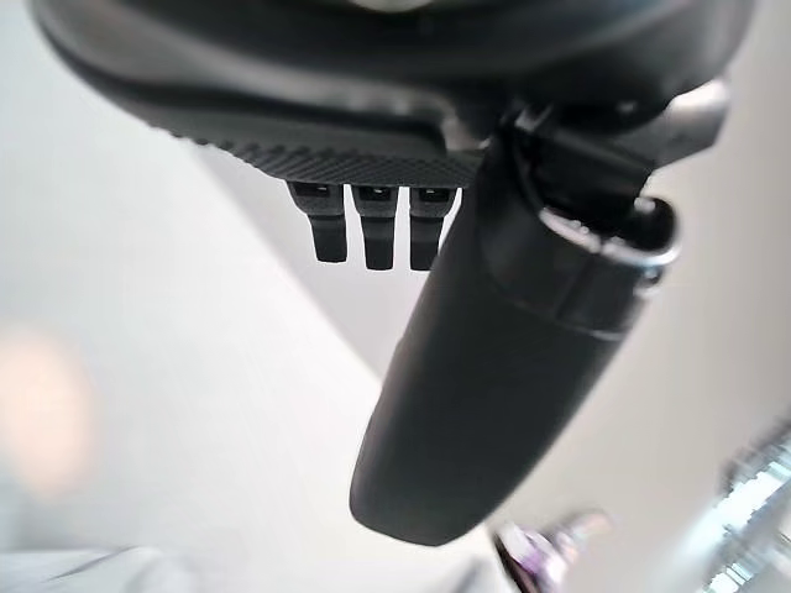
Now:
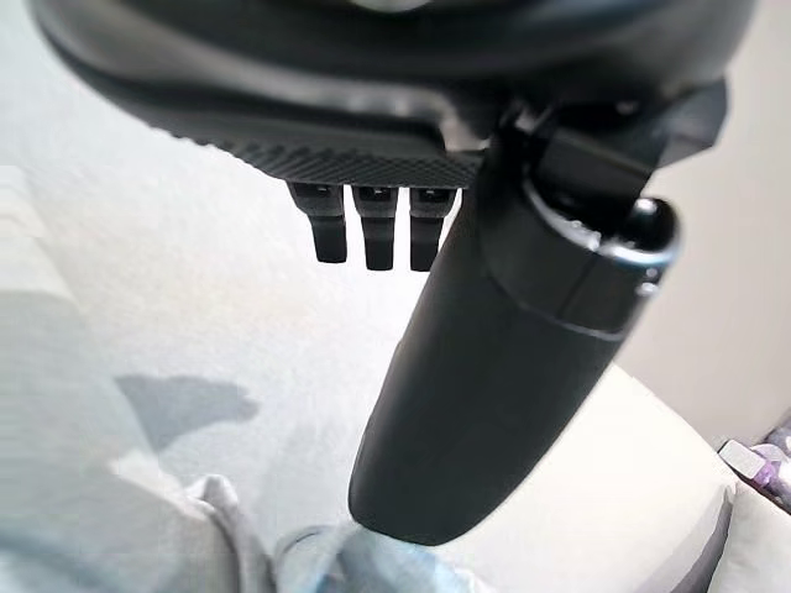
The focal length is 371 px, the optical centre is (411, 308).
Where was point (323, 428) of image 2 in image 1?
[92, 394]
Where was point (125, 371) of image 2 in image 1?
out of view
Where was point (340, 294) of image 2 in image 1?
[158, 287]
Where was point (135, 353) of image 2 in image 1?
out of view
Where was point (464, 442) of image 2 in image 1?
on the gripper
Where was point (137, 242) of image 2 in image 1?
out of view
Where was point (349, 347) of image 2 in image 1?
[148, 334]
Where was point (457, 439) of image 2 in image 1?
on the gripper
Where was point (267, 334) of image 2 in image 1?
[68, 297]
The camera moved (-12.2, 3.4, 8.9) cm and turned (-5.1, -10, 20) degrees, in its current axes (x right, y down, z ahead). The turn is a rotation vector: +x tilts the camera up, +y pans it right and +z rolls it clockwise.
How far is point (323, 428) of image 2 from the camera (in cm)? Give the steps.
Same point in image 1: (92, 394)
Lens distortion: small
Without the rotation = (92, 394) rotated by (5.1, 10, -20) degrees = (231, 432)
Shift in x = 231 - 323 = -92 px
Pixels from centre = 231 - 411 = -180 px
Depth = (focal length * move right - pixels from centre * move ahead) / shift = (371 * (-12.2) - (-180) * 8.9) / (-92) = (-4526.2 - (-1602)) / (-92) = -2924.2 / (-92) = 31.8 cm
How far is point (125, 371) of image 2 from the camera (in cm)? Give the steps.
Same point in image 1: out of view, so can't triangulate
Estimated depth: about 24.9 cm
